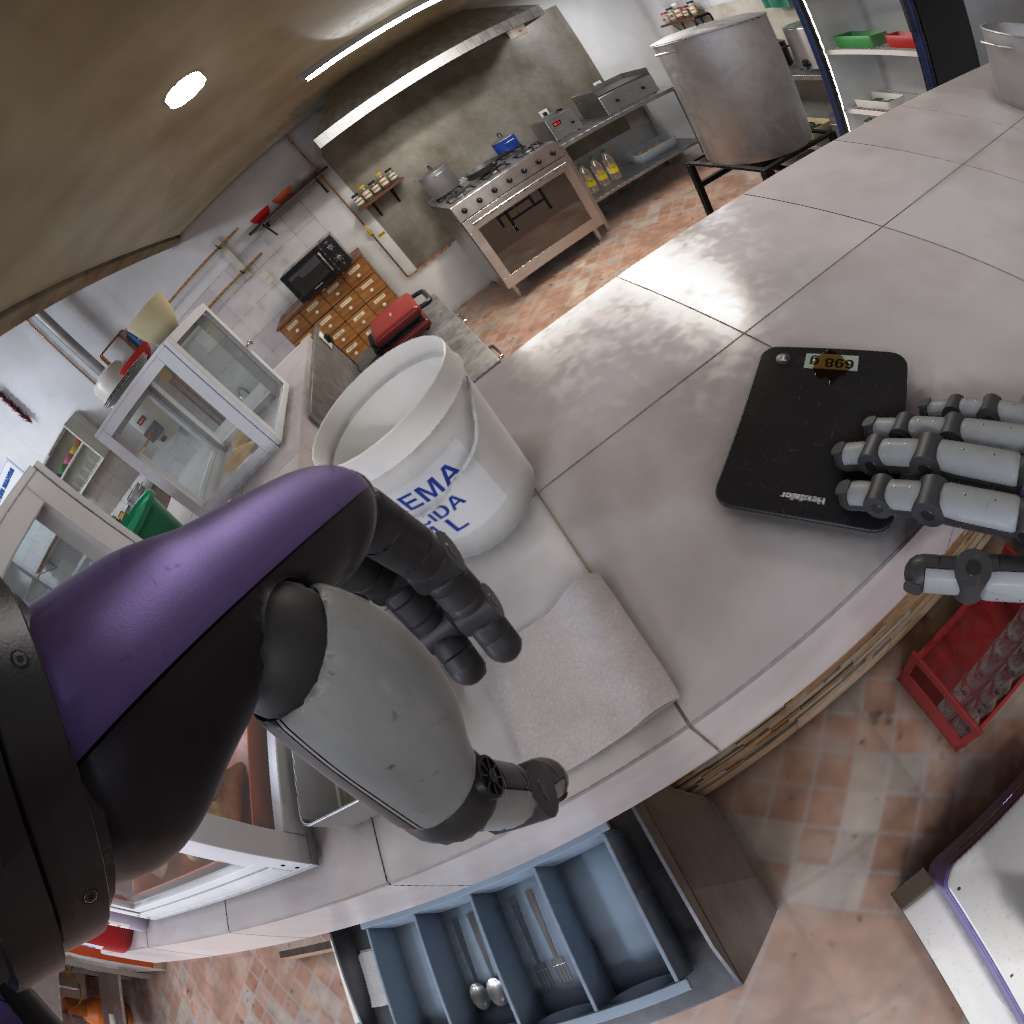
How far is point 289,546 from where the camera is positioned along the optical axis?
0.13m

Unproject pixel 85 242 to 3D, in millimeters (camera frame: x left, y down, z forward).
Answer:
(1712, -1082, 1278)

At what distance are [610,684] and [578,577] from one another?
12.6cm

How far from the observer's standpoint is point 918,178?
518 millimetres

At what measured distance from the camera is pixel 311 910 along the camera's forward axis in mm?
404

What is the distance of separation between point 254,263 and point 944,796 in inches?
187.87

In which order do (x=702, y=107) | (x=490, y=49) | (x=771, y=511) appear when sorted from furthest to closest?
(x=490, y=49) > (x=702, y=107) > (x=771, y=511)

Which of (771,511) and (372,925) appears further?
(372,925)

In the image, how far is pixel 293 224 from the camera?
317.5 centimetres

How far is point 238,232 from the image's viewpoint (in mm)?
3045

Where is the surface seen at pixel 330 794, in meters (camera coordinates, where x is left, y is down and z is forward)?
(0.201, 0.314, 0.470)

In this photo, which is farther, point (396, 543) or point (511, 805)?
point (396, 543)

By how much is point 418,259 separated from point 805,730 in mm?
4037

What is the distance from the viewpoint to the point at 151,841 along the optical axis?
0.213 feet

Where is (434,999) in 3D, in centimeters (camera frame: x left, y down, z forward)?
(13.1, 82.5, 55.3)

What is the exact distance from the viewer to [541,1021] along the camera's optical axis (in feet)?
1.43

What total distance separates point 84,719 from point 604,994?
2.465 ft

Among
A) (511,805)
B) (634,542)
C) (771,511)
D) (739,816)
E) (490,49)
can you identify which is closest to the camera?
(511,805)

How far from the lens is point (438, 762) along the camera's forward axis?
5.28 inches

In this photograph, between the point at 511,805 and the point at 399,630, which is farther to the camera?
the point at 511,805

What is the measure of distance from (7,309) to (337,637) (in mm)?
2039

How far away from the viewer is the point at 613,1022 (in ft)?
1.41

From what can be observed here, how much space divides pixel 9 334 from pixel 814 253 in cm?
529.2
